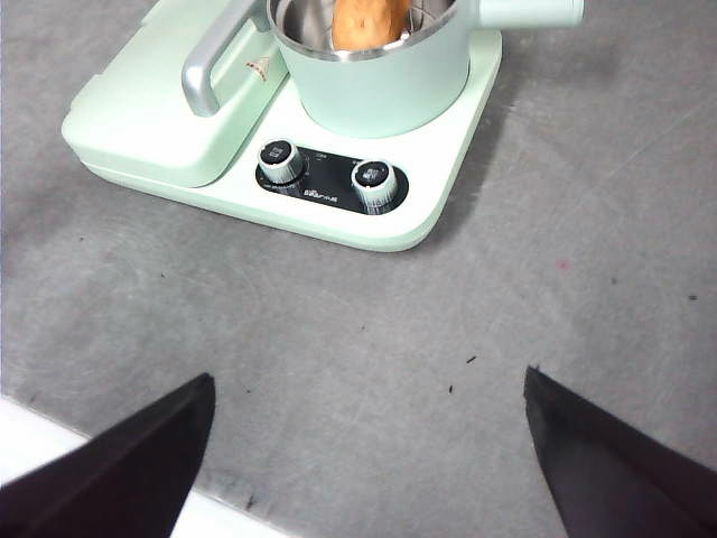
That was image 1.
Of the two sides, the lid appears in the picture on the left.
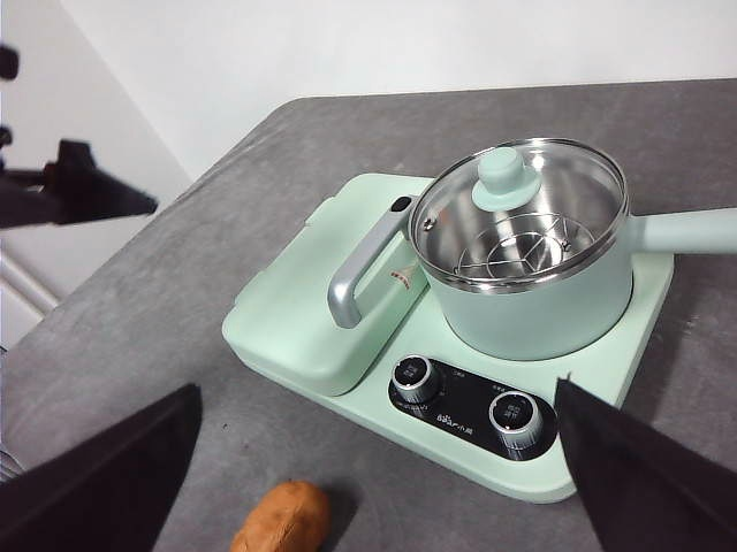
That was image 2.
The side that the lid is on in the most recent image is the right.
